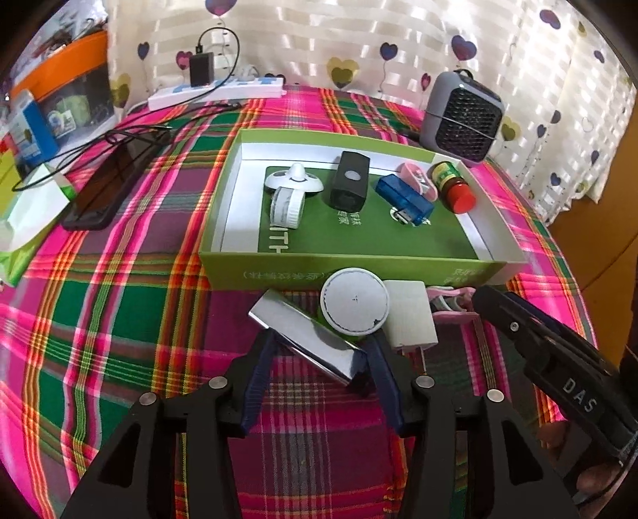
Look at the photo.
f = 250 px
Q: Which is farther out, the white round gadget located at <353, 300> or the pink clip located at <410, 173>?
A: It's the pink clip.
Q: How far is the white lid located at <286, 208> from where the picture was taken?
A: I'd say 15.1 centimeters.
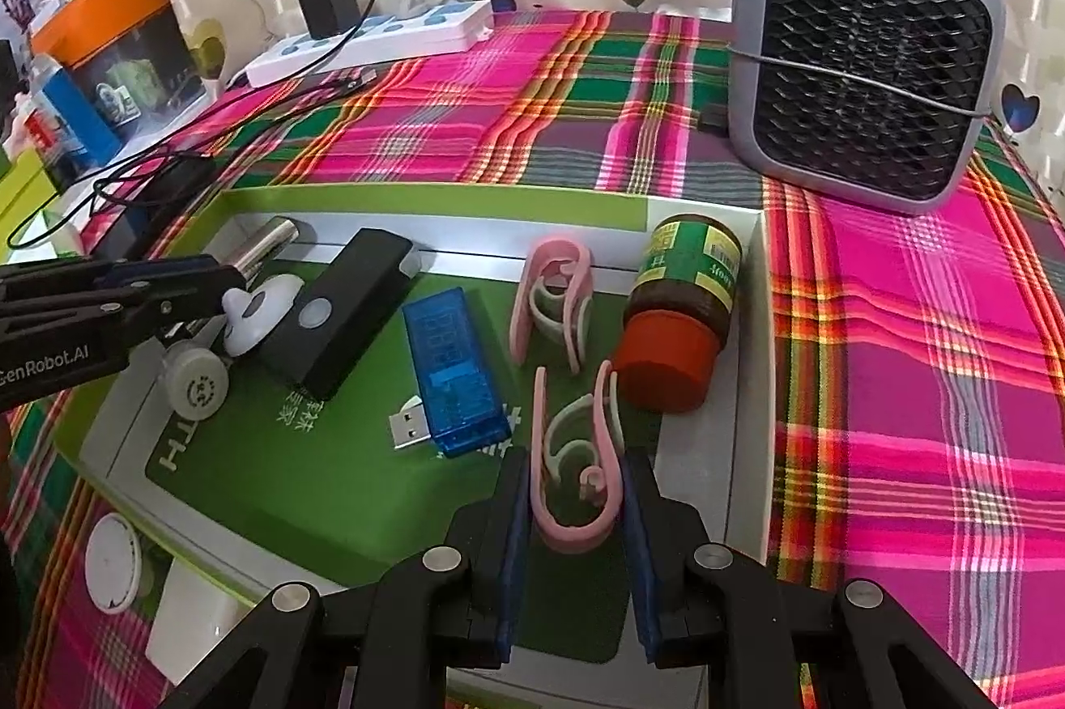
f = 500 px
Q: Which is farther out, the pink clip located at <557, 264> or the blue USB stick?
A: It's the pink clip.
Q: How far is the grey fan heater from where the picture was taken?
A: I'd say 13.3 centimeters.
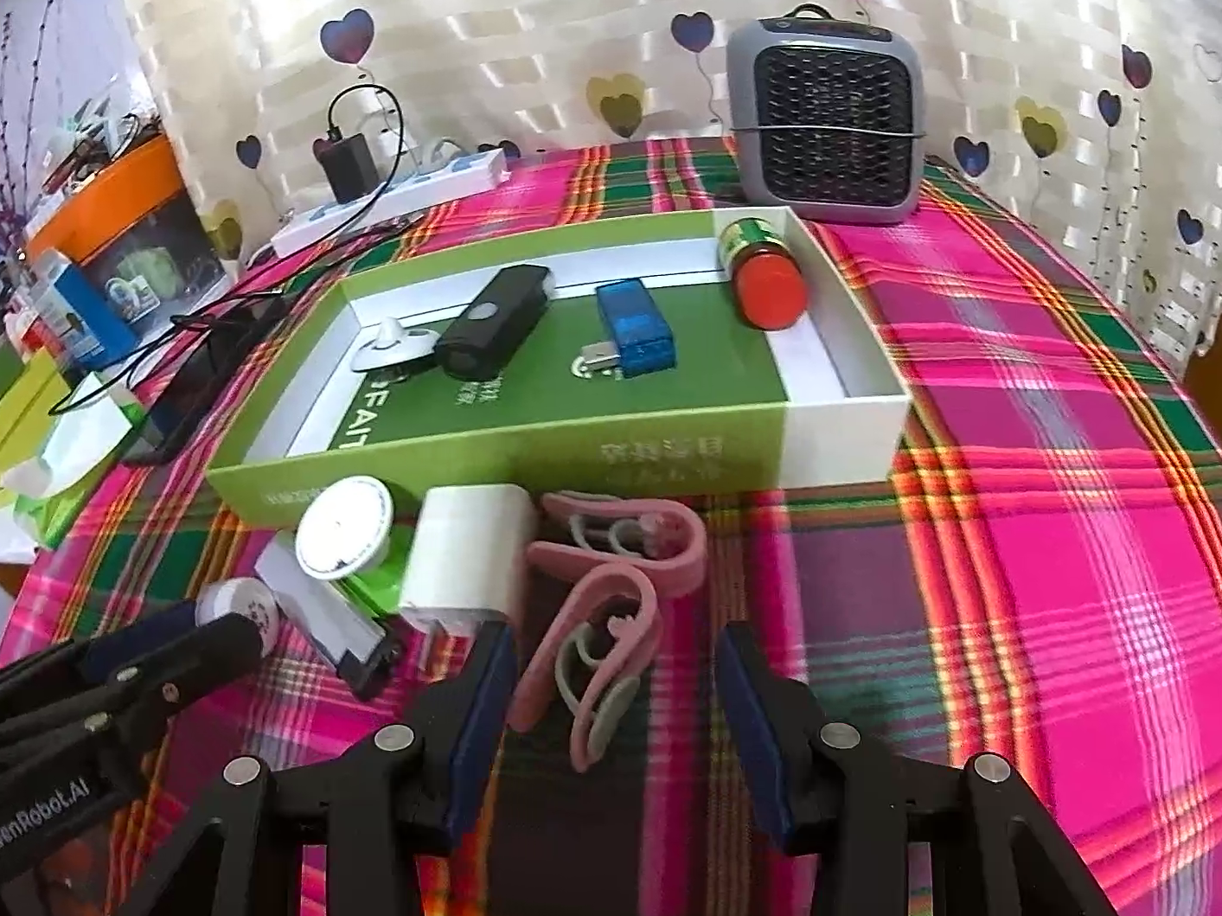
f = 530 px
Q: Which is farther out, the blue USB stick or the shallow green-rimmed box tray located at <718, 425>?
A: It's the blue USB stick.
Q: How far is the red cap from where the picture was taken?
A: I'd say 19.2 centimeters.
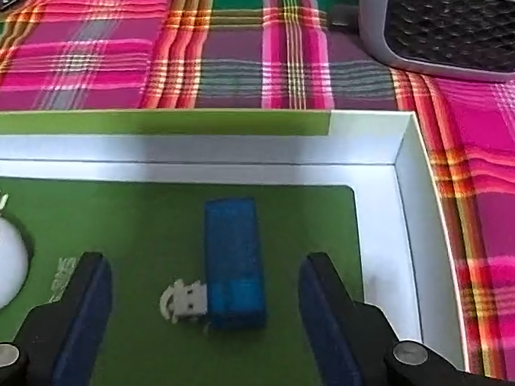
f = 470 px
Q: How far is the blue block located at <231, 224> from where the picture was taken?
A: I'd say 18.1 centimeters.
